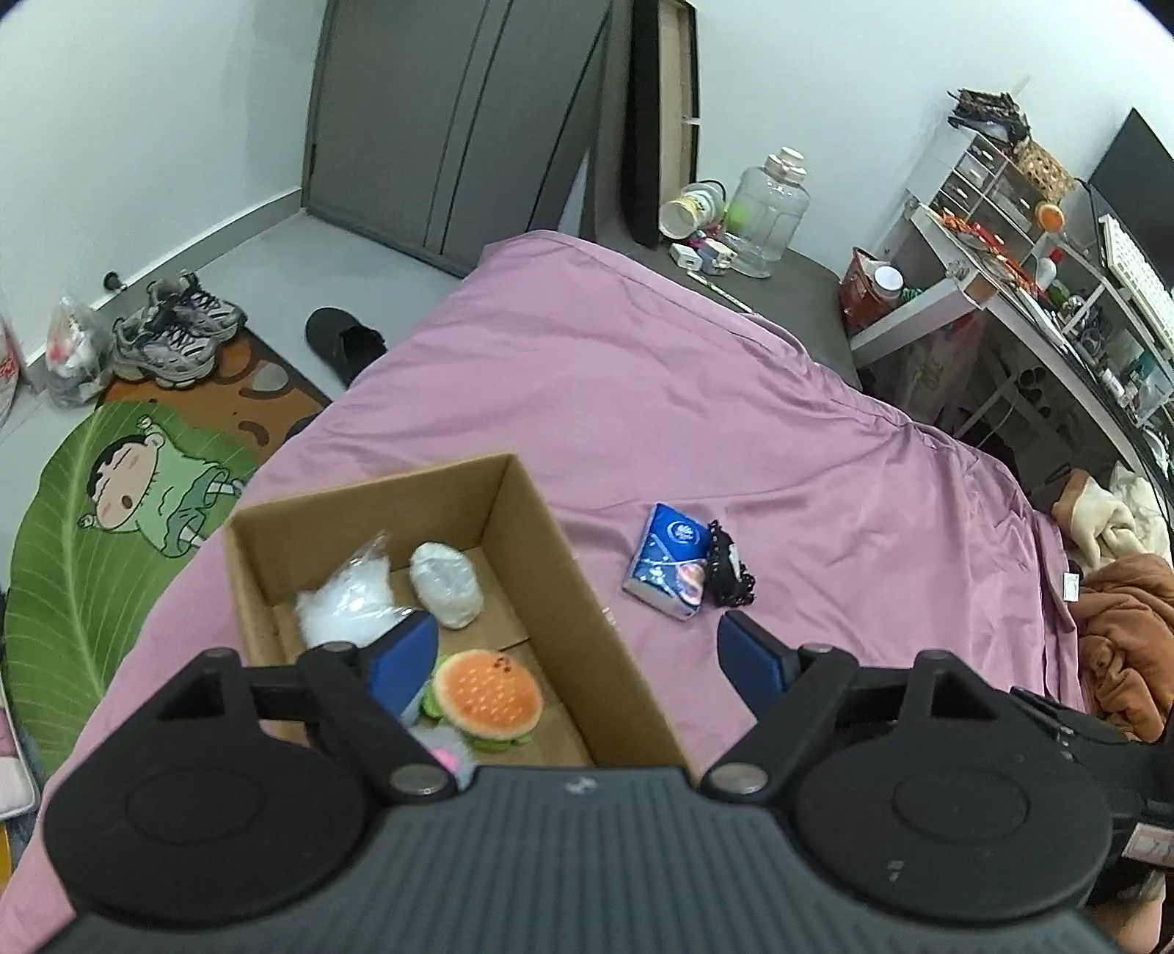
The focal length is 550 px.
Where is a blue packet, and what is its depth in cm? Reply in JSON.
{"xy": [666, 574], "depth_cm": 36.7}
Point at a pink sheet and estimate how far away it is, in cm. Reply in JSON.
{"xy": [886, 541], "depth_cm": 48.0}
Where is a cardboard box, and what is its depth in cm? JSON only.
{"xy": [283, 548], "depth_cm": 25.0}
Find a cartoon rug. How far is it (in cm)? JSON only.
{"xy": [136, 488], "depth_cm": 71.3}
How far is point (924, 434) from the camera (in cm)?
62.4
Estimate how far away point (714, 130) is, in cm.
90.6
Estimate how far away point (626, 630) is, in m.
0.356
